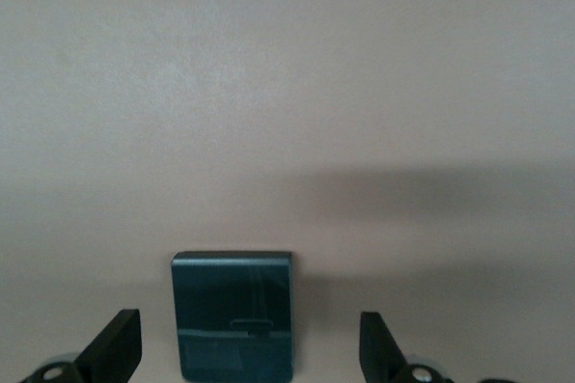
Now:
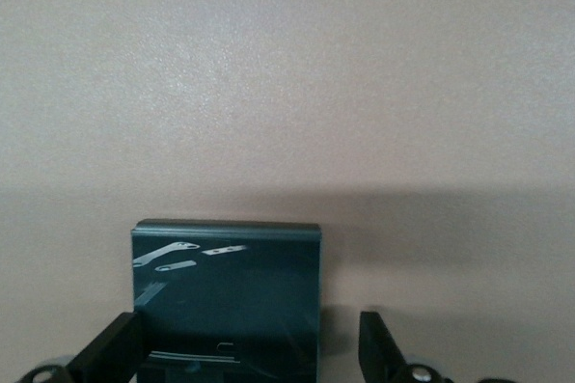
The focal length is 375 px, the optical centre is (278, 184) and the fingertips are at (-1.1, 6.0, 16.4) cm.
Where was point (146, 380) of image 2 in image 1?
[181, 349]
